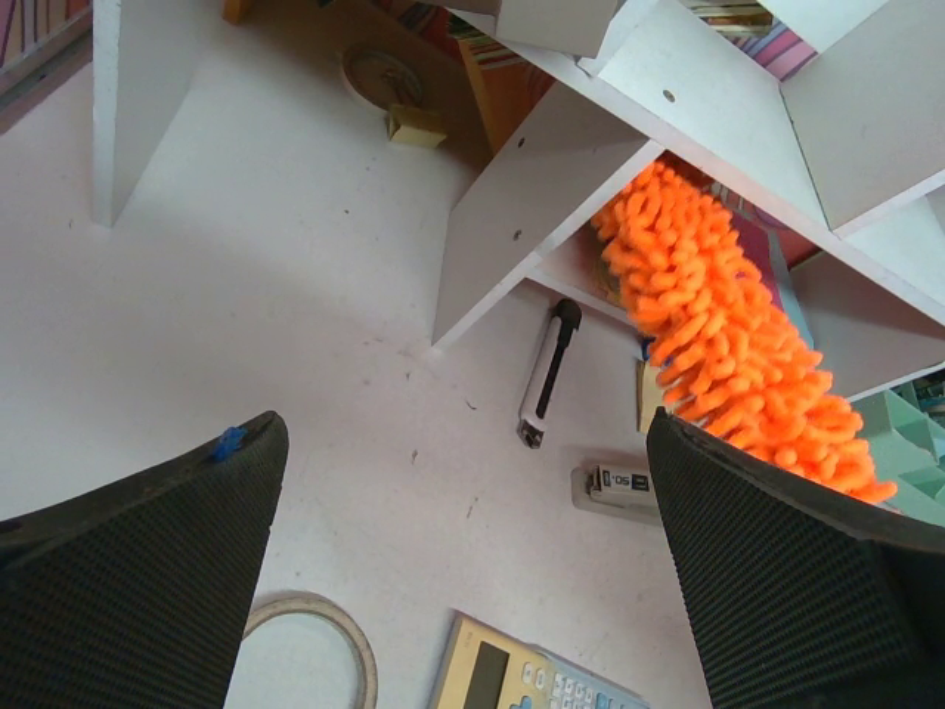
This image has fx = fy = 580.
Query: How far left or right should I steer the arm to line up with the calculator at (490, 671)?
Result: From here, 1.3 centimetres right.
